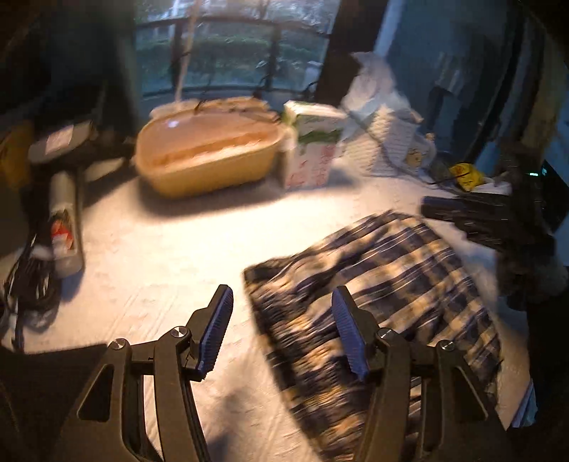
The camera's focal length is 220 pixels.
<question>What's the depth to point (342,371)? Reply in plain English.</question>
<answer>It's roughly 0.120 metres from the lens.</answer>
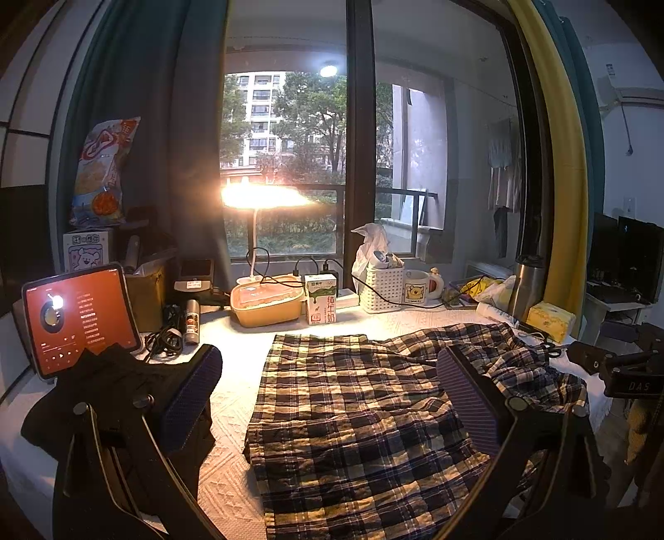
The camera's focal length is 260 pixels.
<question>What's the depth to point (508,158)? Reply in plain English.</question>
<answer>It's roughly 1.387 metres from the lens.</answer>
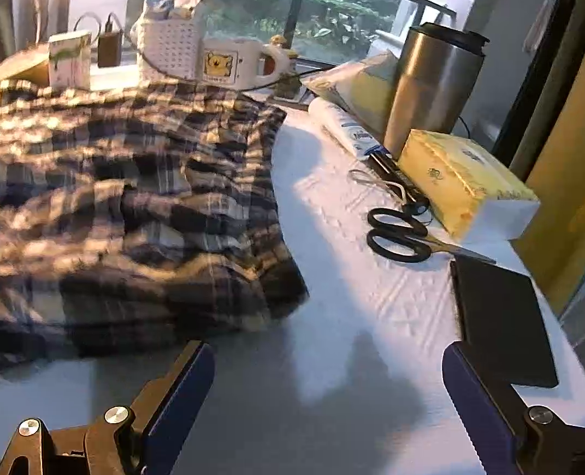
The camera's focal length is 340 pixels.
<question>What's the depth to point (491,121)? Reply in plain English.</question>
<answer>It's roughly 1.756 metres from the lens.</answer>
